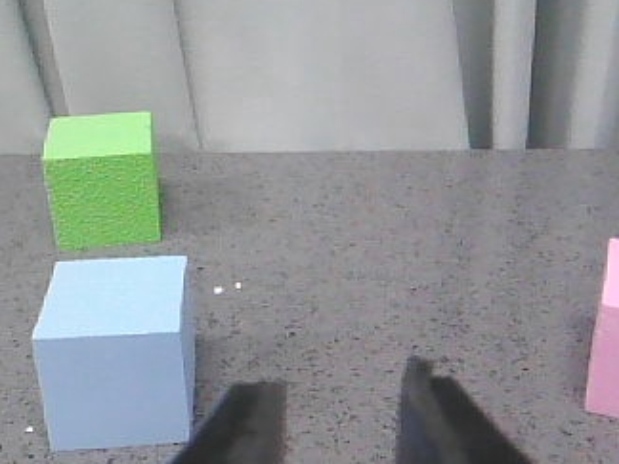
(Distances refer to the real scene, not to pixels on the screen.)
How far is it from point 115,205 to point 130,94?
133mm

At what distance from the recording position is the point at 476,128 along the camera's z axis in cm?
69.2

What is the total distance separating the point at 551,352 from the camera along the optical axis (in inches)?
18.39

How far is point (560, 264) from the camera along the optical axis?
0.538 metres

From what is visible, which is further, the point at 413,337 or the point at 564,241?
the point at 564,241

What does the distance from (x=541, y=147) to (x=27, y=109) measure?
380 millimetres

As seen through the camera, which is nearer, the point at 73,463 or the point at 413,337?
the point at 73,463

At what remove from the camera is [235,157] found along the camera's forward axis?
2.211ft

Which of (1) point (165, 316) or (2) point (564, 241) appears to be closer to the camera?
(1) point (165, 316)

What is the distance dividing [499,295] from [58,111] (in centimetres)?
35.3

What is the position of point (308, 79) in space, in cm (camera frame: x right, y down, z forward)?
(-0.1, -10.8, 66.3)

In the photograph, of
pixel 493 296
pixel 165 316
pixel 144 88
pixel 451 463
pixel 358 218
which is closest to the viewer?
pixel 451 463

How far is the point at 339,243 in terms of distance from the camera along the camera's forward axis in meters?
0.565

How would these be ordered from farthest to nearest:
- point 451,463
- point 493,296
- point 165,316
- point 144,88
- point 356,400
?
point 144,88
point 493,296
point 356,400
point 165,316
point 451,463

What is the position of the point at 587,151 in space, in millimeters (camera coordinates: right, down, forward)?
(200, -58, 670)

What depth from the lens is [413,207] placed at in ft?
1.980

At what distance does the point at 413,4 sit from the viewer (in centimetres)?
63.3

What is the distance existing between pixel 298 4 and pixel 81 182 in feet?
0.665

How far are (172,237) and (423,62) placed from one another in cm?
21.7

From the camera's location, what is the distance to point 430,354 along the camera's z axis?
18.43 inches

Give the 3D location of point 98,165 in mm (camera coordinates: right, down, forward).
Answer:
(-120, -38, 538)

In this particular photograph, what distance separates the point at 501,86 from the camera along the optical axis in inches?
26.26

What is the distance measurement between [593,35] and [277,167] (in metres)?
0.241
